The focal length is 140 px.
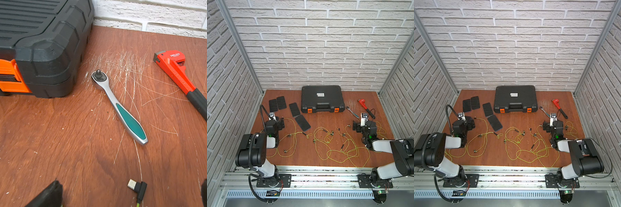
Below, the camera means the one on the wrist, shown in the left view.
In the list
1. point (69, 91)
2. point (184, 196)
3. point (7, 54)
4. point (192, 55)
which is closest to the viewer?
point (184, 196)

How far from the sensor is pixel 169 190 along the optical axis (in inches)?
5.58

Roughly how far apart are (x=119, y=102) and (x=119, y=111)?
0.026m

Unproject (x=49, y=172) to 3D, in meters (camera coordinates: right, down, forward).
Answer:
(-0.058, 0.073, 0.172)

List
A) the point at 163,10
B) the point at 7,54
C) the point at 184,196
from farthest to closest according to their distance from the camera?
the point at 163,10, the point at 7,54, the point at 184,196

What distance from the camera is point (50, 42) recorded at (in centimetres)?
19.6

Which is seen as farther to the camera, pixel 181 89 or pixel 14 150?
pixel 181 89

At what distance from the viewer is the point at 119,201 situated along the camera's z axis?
143 millimetres

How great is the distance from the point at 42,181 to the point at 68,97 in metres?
0.116

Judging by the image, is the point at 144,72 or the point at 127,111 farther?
the point at 144,72

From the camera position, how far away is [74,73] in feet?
0.768

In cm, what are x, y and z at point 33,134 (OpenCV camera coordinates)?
(-8.7, 3.9, 20.4)

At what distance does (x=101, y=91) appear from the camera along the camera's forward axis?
245 mm

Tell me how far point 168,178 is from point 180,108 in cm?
11.0

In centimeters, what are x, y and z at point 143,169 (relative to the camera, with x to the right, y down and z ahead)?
(4.8, 7.4, 15.9)

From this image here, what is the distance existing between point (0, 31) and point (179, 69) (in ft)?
0.907

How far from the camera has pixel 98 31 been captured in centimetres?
39.0

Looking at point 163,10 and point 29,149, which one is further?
point 163,10

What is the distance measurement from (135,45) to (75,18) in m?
0.151

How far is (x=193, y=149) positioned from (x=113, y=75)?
177 mm

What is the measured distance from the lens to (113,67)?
28.3 centimetres

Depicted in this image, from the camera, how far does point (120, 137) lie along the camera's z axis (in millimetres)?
189

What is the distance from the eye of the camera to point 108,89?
9.03 inches
